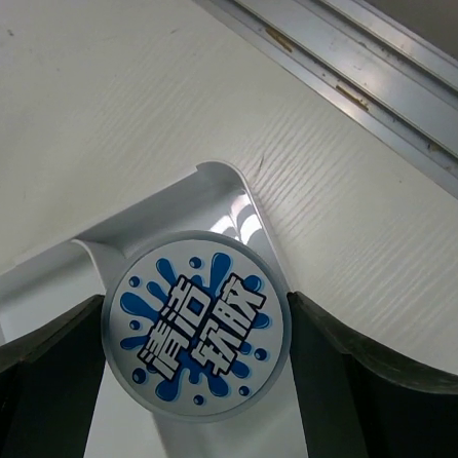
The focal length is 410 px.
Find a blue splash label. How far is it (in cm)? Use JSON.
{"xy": [193, 334], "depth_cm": 12.7}
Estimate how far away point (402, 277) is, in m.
0.215
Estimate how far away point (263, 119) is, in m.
0.241
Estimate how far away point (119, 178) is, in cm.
26.0
